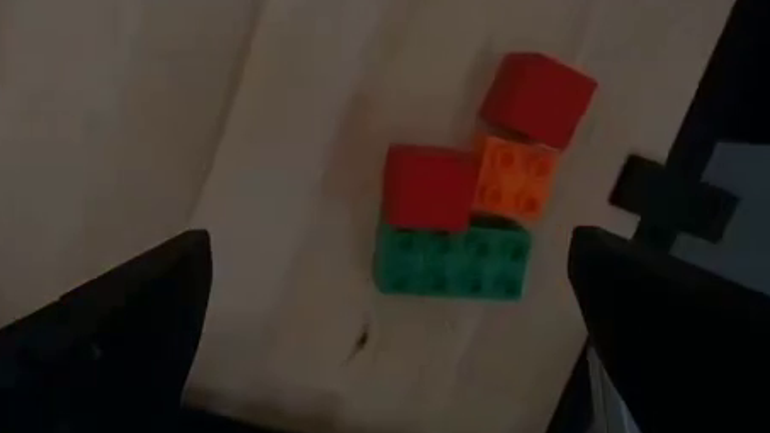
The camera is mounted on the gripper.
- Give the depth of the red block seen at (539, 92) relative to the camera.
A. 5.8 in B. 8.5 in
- B
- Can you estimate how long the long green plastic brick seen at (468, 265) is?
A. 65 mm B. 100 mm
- A
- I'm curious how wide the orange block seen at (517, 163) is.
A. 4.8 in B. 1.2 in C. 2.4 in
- B
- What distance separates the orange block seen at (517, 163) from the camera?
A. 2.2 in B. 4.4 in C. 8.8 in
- C
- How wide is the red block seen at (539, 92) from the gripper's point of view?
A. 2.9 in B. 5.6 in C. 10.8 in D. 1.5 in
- D
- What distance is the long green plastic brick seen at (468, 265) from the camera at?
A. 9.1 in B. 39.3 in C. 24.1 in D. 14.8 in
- A
